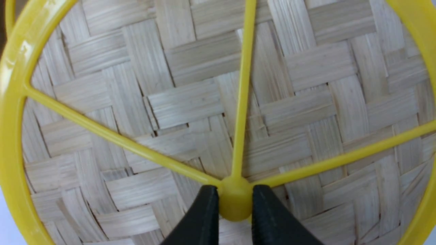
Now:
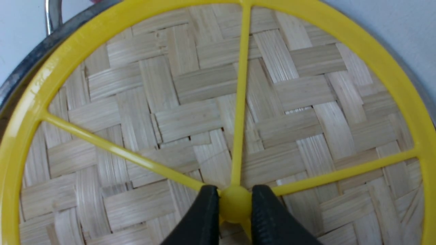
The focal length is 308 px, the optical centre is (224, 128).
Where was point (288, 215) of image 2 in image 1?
on the gripper
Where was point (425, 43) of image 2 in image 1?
out of view
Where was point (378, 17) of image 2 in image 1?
out of view
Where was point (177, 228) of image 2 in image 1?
on the gripper
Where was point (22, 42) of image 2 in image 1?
out of view
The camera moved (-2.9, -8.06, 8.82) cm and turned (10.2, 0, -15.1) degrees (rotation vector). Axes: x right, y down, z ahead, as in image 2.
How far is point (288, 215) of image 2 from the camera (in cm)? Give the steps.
In image 1: it moves with the camera, so can't triangulate
Depth ≈ 9.1 cm
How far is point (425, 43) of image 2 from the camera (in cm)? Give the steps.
In image 1: out of view, so can't triangulate
Depth ≈ 17.7 cm
